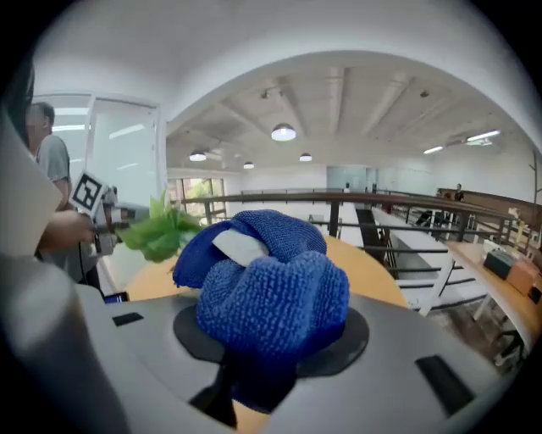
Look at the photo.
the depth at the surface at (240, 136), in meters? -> ~4.731 m.
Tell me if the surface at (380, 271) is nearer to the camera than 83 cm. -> Yep.
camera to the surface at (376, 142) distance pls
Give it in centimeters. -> ~439.9 cm.
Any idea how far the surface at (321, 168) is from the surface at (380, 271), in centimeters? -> ~632.8 cm.
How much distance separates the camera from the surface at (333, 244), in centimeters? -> ~63.2 cm.
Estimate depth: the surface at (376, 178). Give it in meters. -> ~5.229 m.
